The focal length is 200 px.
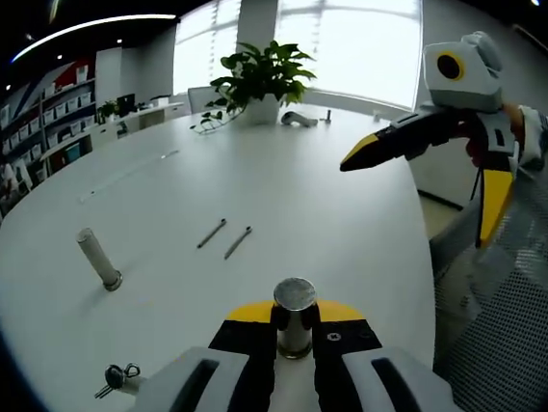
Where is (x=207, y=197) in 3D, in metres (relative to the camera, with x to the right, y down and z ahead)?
(-0.100, -0.013, 0.295)

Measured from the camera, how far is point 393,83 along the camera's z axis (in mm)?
1651

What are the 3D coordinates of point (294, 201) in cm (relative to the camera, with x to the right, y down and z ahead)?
(2.9, -0.7, 29.1)

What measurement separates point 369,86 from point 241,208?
2315 millimetres

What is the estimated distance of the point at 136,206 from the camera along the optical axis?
271 millimetres

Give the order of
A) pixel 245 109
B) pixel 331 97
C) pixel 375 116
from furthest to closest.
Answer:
pixel 331 97
pixel 375 116
pixel 245 109

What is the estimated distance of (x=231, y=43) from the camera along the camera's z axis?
234.1 centimetres

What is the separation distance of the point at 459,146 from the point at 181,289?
8.212ft

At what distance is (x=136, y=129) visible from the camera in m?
3.411

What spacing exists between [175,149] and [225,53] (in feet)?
9.829

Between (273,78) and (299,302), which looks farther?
(273,78)

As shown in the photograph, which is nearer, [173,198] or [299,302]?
[299,302]

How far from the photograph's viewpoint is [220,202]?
11.21 inches

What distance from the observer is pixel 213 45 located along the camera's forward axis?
8.156ft

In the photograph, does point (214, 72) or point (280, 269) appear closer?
point (280, 269)

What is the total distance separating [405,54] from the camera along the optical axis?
1387 millimetres

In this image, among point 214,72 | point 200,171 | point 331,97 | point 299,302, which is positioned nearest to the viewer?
point 299,302

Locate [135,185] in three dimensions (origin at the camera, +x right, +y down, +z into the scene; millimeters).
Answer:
(-271, -41, 331)

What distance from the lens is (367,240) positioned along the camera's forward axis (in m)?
0.221

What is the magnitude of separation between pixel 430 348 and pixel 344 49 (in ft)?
8.451

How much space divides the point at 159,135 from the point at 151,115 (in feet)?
9.289

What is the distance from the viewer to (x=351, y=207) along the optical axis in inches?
11.02

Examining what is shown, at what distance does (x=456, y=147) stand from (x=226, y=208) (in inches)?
94.42
